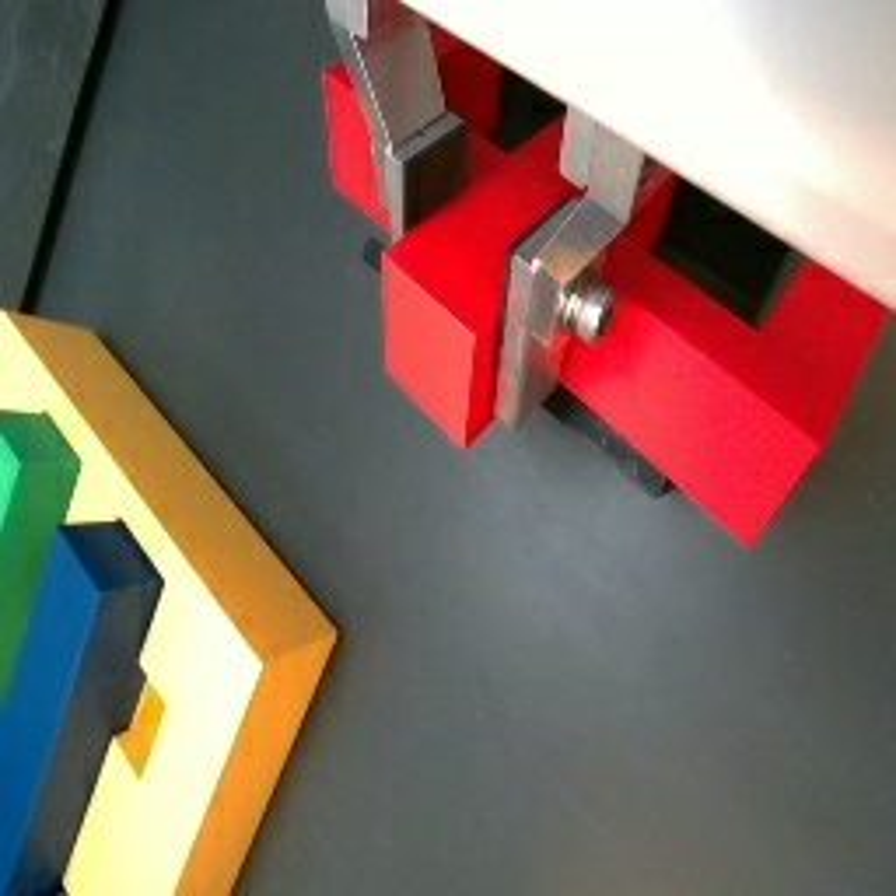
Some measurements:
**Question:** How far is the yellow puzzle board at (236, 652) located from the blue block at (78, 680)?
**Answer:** ~6.9 centimeters.

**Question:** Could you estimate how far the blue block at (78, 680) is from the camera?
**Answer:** ~22.4 centimeters.

